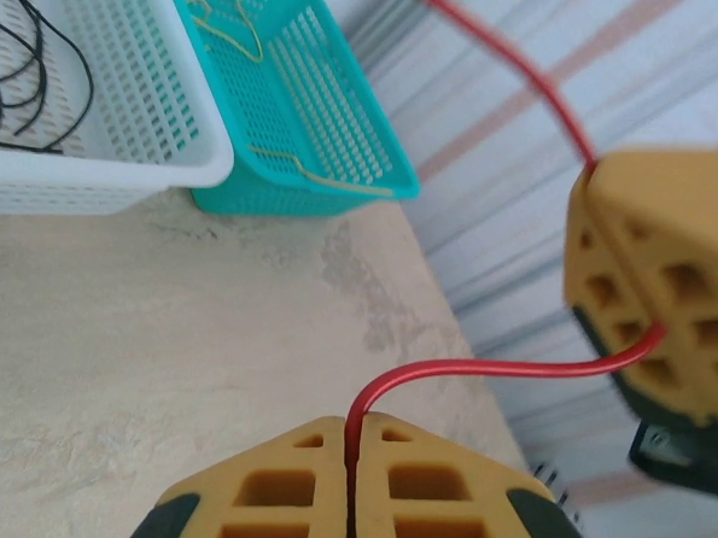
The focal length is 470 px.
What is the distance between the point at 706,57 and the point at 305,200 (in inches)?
19.97

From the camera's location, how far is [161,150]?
0.34m

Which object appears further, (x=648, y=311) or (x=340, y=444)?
(x=648, y=311)

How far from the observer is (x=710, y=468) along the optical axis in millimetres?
126

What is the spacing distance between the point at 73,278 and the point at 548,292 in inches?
23.09

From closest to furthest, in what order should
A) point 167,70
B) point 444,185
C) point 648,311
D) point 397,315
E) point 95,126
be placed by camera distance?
point 648,311 < point 167,70 < point 95,126 < point 397,315 < point 444,185

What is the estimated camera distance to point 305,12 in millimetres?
600

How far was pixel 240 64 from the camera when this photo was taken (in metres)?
0.57

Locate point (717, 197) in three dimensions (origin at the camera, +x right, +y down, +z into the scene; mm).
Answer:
(70, -14, 93)

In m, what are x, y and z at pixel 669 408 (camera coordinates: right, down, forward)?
(0.077, 0.035, 0.118)

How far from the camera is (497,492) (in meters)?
0.06

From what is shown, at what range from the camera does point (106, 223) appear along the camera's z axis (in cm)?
34.6

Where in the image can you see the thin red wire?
(482, 368)

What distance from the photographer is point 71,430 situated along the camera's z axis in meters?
0.27

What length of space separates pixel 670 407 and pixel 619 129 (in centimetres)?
59.7

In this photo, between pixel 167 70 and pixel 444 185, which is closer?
pixel 167 70

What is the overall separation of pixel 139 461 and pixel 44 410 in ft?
0.21

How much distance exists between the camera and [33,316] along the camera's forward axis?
0.28 metres
